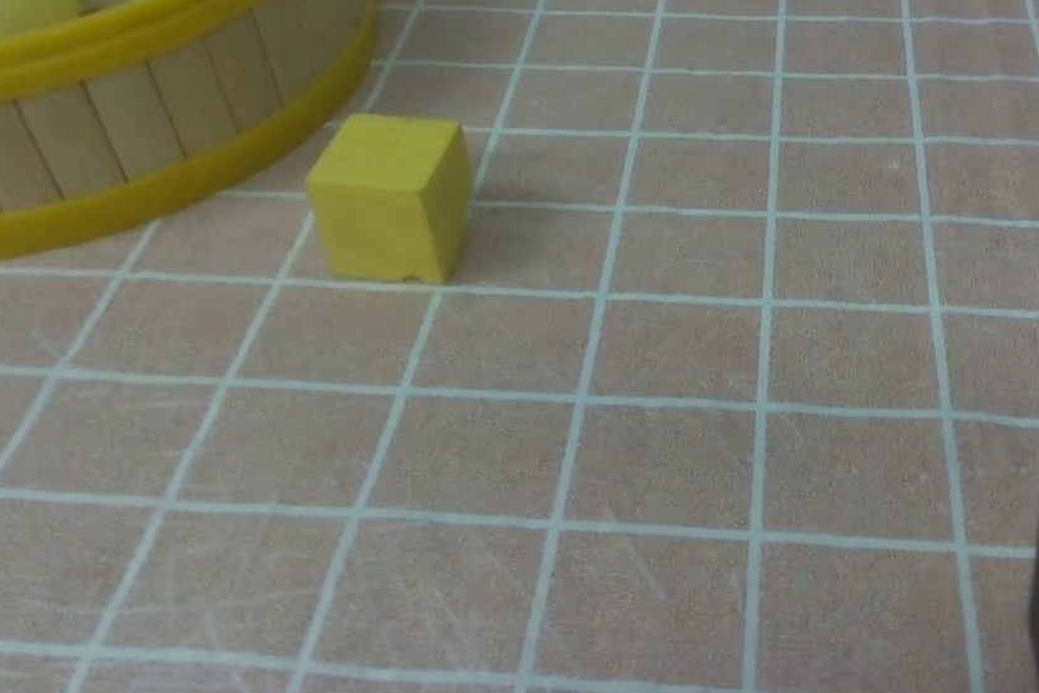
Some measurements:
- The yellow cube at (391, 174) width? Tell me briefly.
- Around 47 mm, I'd say.
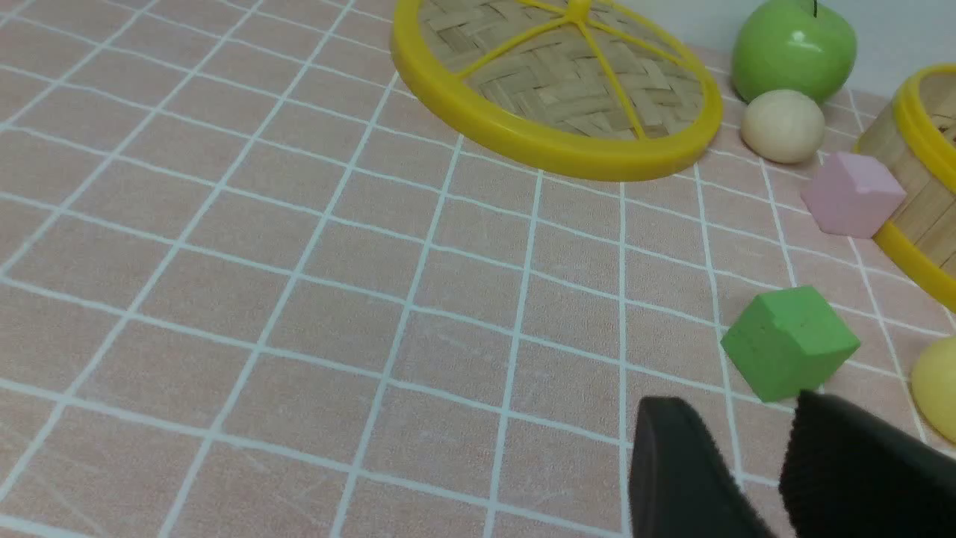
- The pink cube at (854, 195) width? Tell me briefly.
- Around 46 mm, I'd say.
